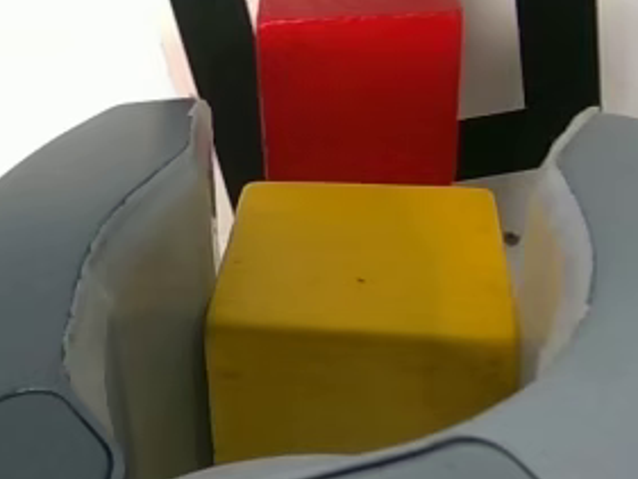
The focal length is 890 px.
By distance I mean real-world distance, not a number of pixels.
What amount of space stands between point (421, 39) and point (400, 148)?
0.079ft

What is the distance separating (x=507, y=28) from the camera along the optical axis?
214 millimetres

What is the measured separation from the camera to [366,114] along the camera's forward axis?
181 mm

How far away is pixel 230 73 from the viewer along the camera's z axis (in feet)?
0.721

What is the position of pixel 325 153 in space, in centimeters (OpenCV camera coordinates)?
(0.1, -1.8, 18.6)

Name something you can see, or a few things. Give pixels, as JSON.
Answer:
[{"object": "yellow cube", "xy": [357, 318]}]

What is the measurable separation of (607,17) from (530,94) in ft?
0.082

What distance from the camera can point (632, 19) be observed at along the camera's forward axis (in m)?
0.214

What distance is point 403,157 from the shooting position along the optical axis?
18.7 cm

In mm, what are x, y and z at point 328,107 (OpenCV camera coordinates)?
(2, -27, 180)

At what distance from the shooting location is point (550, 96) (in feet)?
0.738

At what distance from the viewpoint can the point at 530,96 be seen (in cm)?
22.5

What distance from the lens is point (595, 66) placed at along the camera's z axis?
22.1 cm
